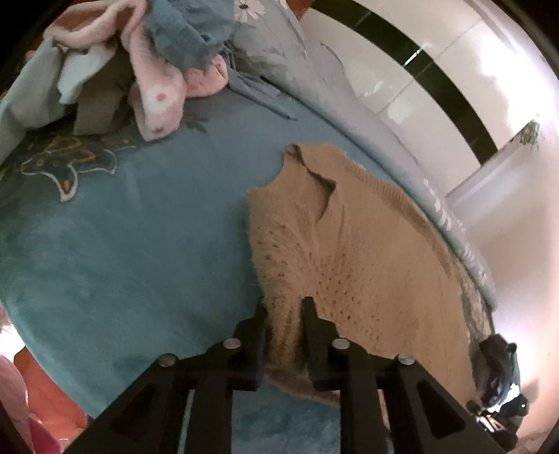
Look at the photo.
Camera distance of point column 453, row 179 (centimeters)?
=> 147.4 cm
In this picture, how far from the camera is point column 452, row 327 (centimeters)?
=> 27.5 cm
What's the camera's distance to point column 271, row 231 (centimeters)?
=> 14.5 cm
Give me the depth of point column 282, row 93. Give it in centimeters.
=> 45.0 cm
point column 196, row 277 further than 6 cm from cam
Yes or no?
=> Yes
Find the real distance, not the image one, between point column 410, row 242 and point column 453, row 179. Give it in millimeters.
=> 1895 mm
